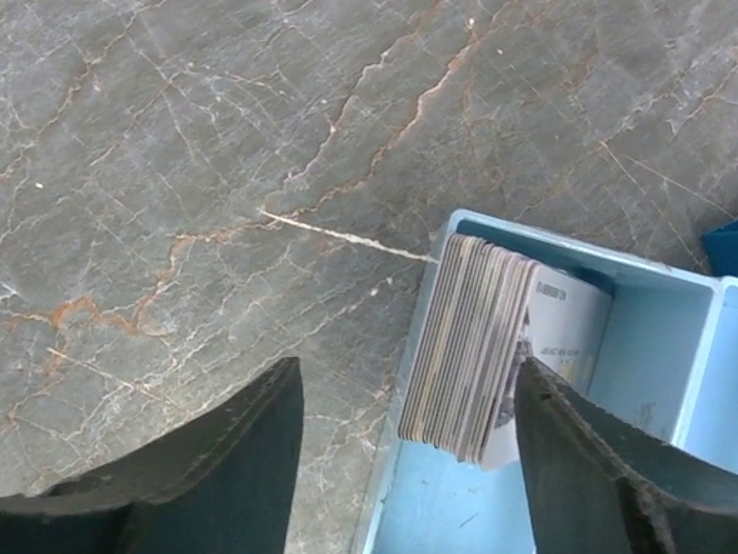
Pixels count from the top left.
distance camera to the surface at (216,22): 223 millimetres
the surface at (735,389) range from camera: 228 millimetres
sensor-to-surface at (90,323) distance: 226 millimetres
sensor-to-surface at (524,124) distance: 226 millimetres
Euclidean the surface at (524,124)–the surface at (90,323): 172 millimetres
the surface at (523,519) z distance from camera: 231 millimetres
